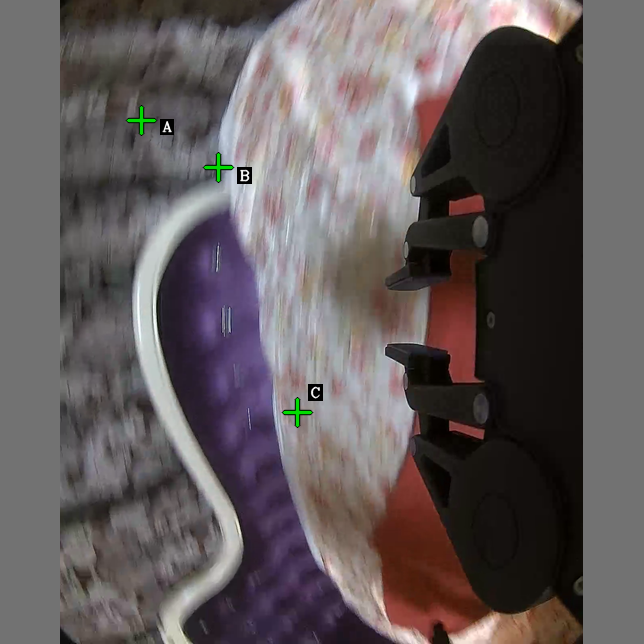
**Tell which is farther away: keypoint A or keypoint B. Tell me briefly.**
Keypoint B, I'd say.

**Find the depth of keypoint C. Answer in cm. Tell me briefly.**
46.5 cm.

